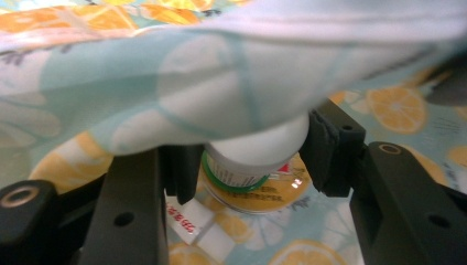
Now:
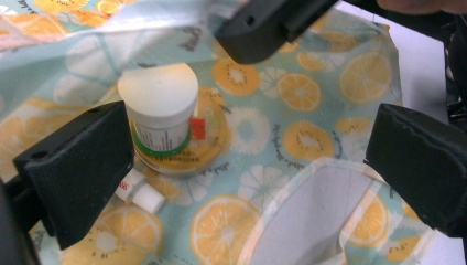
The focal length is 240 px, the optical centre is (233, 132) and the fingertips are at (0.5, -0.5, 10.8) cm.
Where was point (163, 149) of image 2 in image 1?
[241, 185]
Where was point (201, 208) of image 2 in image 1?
[275, 255]
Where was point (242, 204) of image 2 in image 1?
[327, 255]
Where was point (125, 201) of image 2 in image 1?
[188, 244]
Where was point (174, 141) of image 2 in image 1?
[257, 179]
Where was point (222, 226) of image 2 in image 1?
out of view
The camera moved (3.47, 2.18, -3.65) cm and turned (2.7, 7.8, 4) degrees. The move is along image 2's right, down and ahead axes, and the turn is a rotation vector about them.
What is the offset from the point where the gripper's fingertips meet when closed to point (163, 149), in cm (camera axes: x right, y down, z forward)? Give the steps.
In image 1: (241, 185)
Lens distortion: small
With the camera's turn undone = (241, 185) rotated by (-2.7, -7.8, -4) degrees = (212, 198)
Parallax in x = 212 - 163 = 49 px
Pixels from centre = 212 - 233 = -21 px
Depth = (focal length * move right - pixels from centre * move ahead) / parallax = (240 * 3.47 - (-21) * (-3.65)) / 49 = (832.8 - 76.65) / 49 = 756.15 / 49 = 15.4 cm
Right of the camera = (x - centre x) * depth / focal length = (163 - 233) * 15.4 / 240 = -4.5 cm
Down from the camera = (y - centre y) * depth / focal length = (149 - 132) * 15.4 / 240 = 1.1 cm
Offset = (right, down, depth) - fingertips = (-4.5, 1.1, 15.4) - (0.5, -0.5, 10.8) = (-5.0, 1.6, 4.6) cm
Between the fingers? no
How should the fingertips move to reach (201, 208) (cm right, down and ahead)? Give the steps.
In image 1: (275, 255)
Lens distortion: small
With the camera's turn undone = (275, 255) rotated by (-2.7, -7.8, -4) degrees = (251, 265)
Parallax in y = 265 - 208 = 57 px
Pixels from centre = 265 - 132 = 133 px
Depth = (focal length * move down - pixels from centre * move ahead) / parallax = (240 * 2.18 - 133 * (-3.65)) / 57 = (523.2 - (-485.45)) / 57 = 1008.65 / 57 = 17.7 cm
Right of the camera = (x - centre x) * depth / focal length = (201 - 233) * 17.7 / 240 = -2.4 cm
Down from the camera = (y - centre y) * depth / focal length = (208 - 132) * 17.7 / 240 = 5.6 cm
Offset = (right, down, depth) - fingertips = (-2.4, 5.6, 17.7) - (0.5, -0.5, 10.8) = (-2.9, 6.1, 6.9) cm
Between the fingers? no
